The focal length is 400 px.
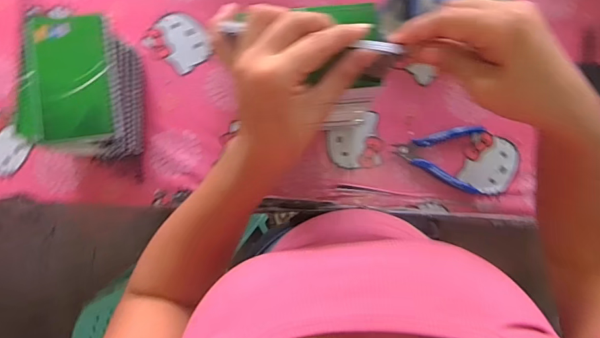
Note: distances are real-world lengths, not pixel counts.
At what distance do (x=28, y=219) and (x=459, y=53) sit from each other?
157.1 centimetres

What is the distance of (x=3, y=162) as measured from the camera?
0.538m

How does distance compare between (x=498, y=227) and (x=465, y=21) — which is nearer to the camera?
(x=465, y=21)

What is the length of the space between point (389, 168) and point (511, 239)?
222mm

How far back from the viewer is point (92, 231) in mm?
1490

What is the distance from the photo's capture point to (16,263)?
1459 millimetres

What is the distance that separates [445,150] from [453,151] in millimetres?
10

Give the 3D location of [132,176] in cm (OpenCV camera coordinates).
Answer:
(-21.7, 1.0, 52.6)

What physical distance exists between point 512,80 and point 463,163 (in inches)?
11.21

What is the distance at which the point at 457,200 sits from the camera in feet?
1.684

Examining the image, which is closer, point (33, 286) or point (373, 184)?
point (373, 184)

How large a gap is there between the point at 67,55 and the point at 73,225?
1210 millimetres

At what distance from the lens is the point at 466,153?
1.679ft

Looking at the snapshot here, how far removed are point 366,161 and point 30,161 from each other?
0.441m

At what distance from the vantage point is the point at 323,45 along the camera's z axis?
0.265m

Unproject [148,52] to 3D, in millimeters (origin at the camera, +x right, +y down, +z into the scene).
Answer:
(-202, -155, 537)

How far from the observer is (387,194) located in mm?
518

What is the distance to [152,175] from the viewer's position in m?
0.528

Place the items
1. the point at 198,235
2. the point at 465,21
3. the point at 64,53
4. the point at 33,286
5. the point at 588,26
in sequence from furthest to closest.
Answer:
the point at 33,286
the point at 588,26
the point at 64,53
the point at 198,235
the point at 465,21

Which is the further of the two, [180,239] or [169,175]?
[169,175]

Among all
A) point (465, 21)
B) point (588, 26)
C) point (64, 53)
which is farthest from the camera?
point (588, 26)

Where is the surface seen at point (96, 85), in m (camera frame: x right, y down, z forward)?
(-0.214, -0.088, 0.428)

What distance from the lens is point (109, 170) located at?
527 millimetres
